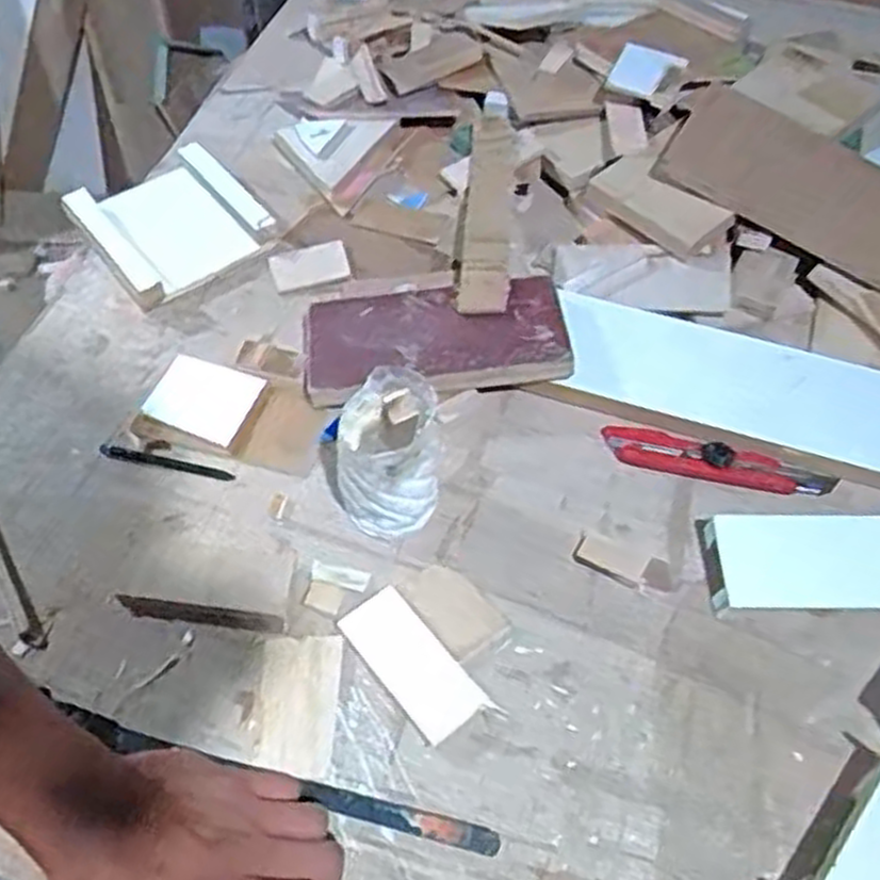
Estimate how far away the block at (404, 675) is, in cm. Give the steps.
Edges: (364, 601), (463, 725)
Actual span across the line of sight ≈ 9.7 cm
Span in pixels = √((463 − 364)² + (725 − 601)²) = 159 px
Focal length ≈ 840 px
Depth = focal length × actual span / span in pixels = 840 × 9.7 / 159 = 51.2 cm
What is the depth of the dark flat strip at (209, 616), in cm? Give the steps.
Edges: (120, 604), (284, 625)
Actual span across the line of sight ≈ 10.5 cm
Span in pixels = √((284 − 120)² + (625 − 604)²) = 165 px
Depth = focal length × actual span / span in pixels = 840 × 10.5 / 165 = 53.5 cm
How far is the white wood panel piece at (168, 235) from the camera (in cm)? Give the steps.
Edges: (101, 256), (245, 187)
Actual span across the line of sight ≈ 13.7 cm
Span in pixels = √((245 − 101)² + (256 − 187)²) = 160 px
Depth = focal length × actual span / span in pixels = 840 × 13.7 / 160 = 71.9 cm
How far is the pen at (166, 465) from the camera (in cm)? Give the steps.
Edges: (99, 448), (234, 479)
Actual span across the line of sight ≈ 9.9 cm
Span in pixels = √((234 − 99)² + (479 − 448)²) = 139 px
Depth = focal length × actual span / span in pixels = 840 × 9.9 / 139 = 59.8 cm
